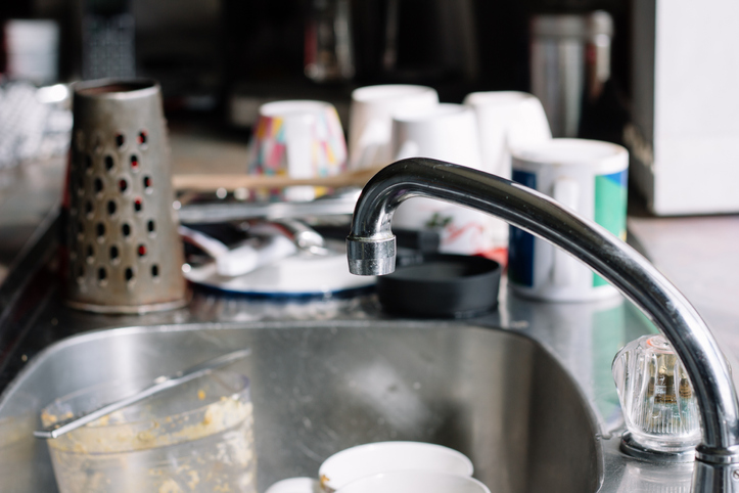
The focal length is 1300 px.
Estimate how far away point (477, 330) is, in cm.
88.5
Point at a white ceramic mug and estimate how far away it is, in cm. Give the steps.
Position in the image: (578, 192)
Opposite edges: (547, 299), (586, 141)
Size in the image = sqrt((586 - 547)**2 + (299 - 141)**2) = 163 px
Actual size ~ 11.4 cm
Depth = focal length * actual size / size in the image = 1300 * 11.4 / 163 = 90.9 cm
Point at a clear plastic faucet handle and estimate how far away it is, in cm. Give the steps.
Position in the image: (656, 396)
Opposite edges: (636, 340), (678, 451)
Size in the image = sqrt((678 - 636)**2 + (451 - 340)**2) = 119 px
Actual size ~ 6.5 cm
Depth = focal length * actual size / size in the image = 1300 * 6.5 / 119 = 71.0 cm
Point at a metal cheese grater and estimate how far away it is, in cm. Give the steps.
Position in the image: (121, 203)
Opposite edges: (112, 80), (127, 311)
Size in the image = sqrt((127 - 112)**2 + (311 - 80)**2) = 231 px
Actual size ~ 15.9 cm
Depth = focal length * actual size / size in the image = 1300 * 15.9 / 231 = 89.5 cm
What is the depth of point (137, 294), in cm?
90.2
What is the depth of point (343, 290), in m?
0.949
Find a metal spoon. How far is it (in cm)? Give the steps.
Position in the image: (144, 394)
Opposite edges: (36, 437), (248, 349)
Size in the image = sqrt((248 - 36)**2 + (437 - 349)**2) = 230 px
Actual size ~ 14.7 cm
Depth = focal length * actual size / size in the image = 1300 * 14.7 / 230 = 83.1 cm
